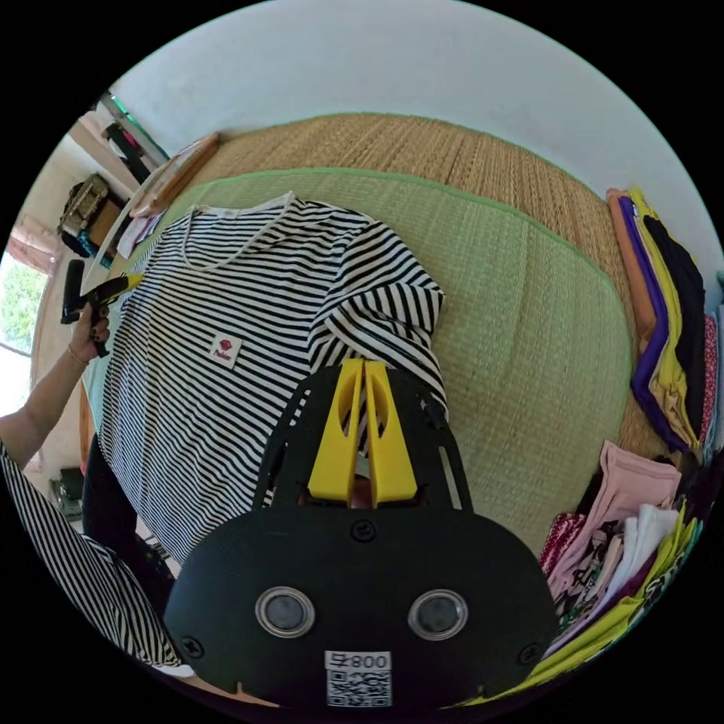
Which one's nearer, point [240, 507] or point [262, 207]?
point [240, 507]
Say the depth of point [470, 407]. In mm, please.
169 millimeters
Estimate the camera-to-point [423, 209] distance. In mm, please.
205 millimeters
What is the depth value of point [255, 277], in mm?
225 millimeters
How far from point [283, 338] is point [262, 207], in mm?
226 millimeters
